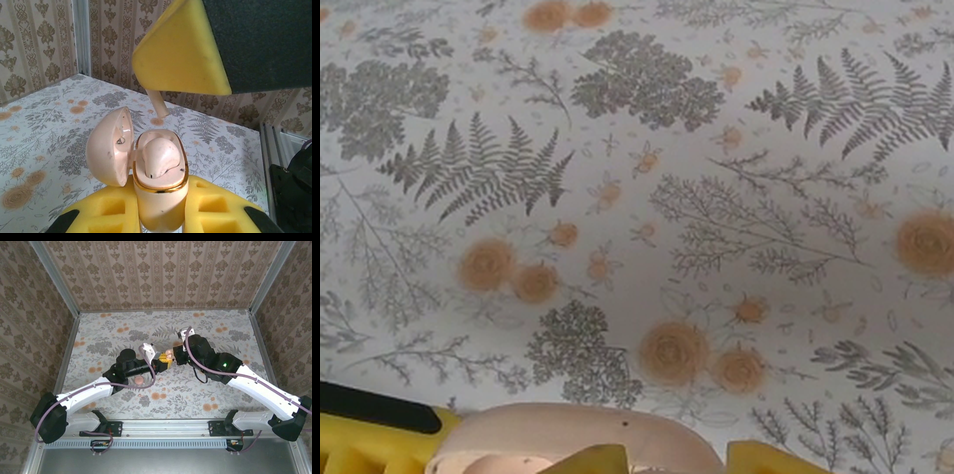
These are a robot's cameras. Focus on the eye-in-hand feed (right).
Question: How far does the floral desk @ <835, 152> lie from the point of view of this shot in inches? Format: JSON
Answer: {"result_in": 18.1}

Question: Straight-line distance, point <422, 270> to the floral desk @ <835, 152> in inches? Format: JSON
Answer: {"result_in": 11.7}

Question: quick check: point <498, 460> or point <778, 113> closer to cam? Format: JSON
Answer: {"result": "point <498, 460>"}

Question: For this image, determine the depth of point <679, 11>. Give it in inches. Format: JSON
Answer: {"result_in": 22.0}

